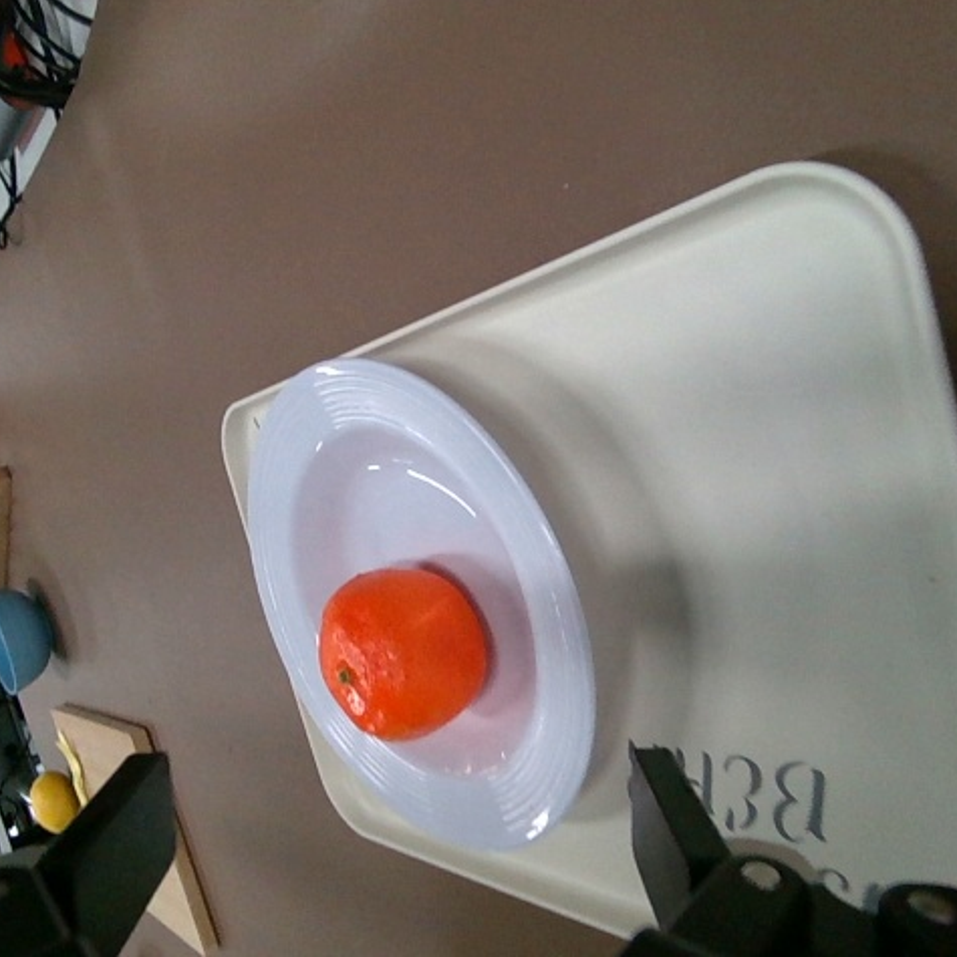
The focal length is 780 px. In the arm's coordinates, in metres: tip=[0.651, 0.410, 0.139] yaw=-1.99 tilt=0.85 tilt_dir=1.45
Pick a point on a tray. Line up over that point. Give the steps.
Tray: at (714, 391)
Spot straight below the gripper: (731, 561)
Offset right in the image ≈ -0.011 m
Offset up in the image ≈ 0.055 m
Image right, in the arm's axes = (cos(yaw), sin(yaw)) = (cos(-1.99), sin(-1.99)) = (-0.407, -0.913)
Image up, in the arm's axes = (-sin(yaw), cos(yaw)) = (0.913, -0.407)
Move = offset right × image right + offset up × image up = -0.011 × (-0.407, -0.913) + 0.055 × (0.913, -0.407) = (0.055, -0.012) m
New position = tip + move = (0.651, 0.410) + (0.055, -0.012) = (0.706, 0.398) m
Length of the move = √(0.055² + (-0.012)²) = 0.056 m
Already lined up (within 0.02 m)? 0.056 ≥ 0.02, so no
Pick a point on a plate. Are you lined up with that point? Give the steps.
Plate: at (373, 472)
Spot straight below the gripper: (731, 561)
Offset right in the image ≈ -0.185 m
Offset up in the image ≈ -0.015 m (measured in the arm's xy plane; from this camera angle, the point appears above the landing spot)
Image right, in the arm's axes = (cos(yaw), sin(yaw)) = (cos(-1.99), sin(-1.99)) = (-0.407, -0.913)
Image up, in the arm's axes = (-sin(yaw), cos(yaw)) = (0.913, -0.407)
Move = offset right × image right + offset up × image up = -0.185 × (-0.407, -0.913) + (-0.015) × (0.913, -0.407) = (0.062, 0.175) m
New position = tip + move = (0.651, 0.410) + (0.062, 0.175) = (0.713, 0.585) m
Length of the move = √(0.062² + 0.175²) = 0.186 m
Lined up (within 0.02 m)? 0.186 ≥ 0.02, so no
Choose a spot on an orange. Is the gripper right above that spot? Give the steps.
Orange: at (403, 639)
Spot straight below the gripper: (731, 561)
Offset right in the image ≈ -0.108 m
Offset up in the image ≈ -0.055 m
Image right, in the arm's axes = (cos(yaw), sin(yaw)) = (cos(-1.99), sin(-1.99)) = (-0.407, -0.913)
Image up, in the arm's axes = (-sin(yaw), cos(yaw)) = (0.913, -0.407)
Move = offset right × image right + offset up × image up = -0.108 × (-0.407, -0.913) + (-0.055) × (0.913, -0.407) = (-0.006, 0.121) m
New position = tip + move = (0.651, 0.410) + (-0.006, 0.121) = (0.645, 0.531) m
Length of the move = √((-0.006)² + 0.121²) = 0.121 m
Lined up (within 0.02 m)? 0.121 ≥ 0.02, so no
